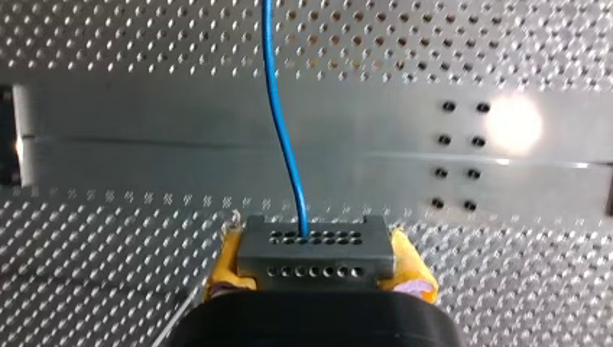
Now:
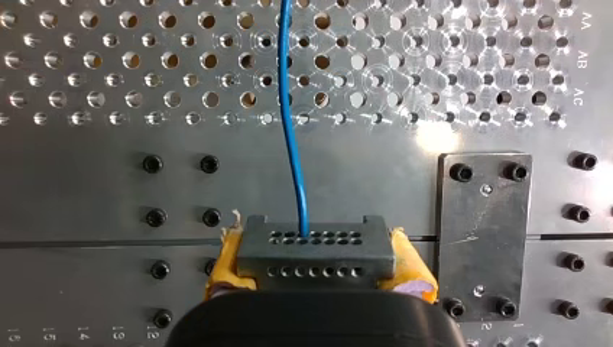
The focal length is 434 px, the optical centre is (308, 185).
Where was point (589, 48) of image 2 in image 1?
out of view
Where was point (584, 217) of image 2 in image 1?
out of view
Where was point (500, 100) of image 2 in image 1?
out of view
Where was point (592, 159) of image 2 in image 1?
out of view
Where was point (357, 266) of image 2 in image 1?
moved
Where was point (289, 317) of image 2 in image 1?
on the gripper
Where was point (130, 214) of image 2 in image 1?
[428, 138]
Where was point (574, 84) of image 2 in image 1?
out of view
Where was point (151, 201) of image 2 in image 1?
[441, 130]
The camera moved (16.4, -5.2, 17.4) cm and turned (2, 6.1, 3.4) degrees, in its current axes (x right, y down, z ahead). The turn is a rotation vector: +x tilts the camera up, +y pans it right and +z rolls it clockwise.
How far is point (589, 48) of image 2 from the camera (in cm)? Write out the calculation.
Match in image 1: out of view, so can't triangulate
Depth ≈ 23.8 cm
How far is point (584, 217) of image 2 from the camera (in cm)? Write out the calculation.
Match in image 1: out of view, so can't triangulate
Depth ≈ 25.4 cm
